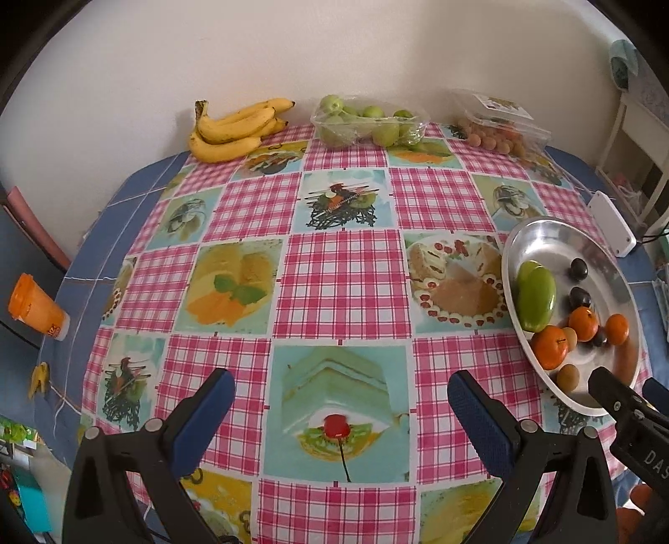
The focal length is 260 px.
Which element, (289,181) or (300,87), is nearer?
(289,181)

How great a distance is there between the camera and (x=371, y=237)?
267 mm

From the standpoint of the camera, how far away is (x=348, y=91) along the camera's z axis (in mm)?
382

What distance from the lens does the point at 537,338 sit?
16.9 cm

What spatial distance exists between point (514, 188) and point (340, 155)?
0.889 ft

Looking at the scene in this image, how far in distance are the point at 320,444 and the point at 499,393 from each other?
0.152 m

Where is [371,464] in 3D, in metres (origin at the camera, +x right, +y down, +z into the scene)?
(0.024, 0.126, 0.161)

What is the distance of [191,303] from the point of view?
0.817 ft

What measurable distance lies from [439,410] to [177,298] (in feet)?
0.953

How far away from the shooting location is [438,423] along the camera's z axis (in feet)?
0.561

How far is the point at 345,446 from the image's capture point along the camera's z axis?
0.170 metres

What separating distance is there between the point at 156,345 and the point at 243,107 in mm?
471

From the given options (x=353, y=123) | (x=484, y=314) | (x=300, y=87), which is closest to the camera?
(x=484, y=314)

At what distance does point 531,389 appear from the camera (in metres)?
0.170

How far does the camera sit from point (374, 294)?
235 mm

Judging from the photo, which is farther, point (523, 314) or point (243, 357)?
point (243, 357)

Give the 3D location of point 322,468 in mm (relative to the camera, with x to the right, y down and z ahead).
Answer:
(-13, 131, 162)
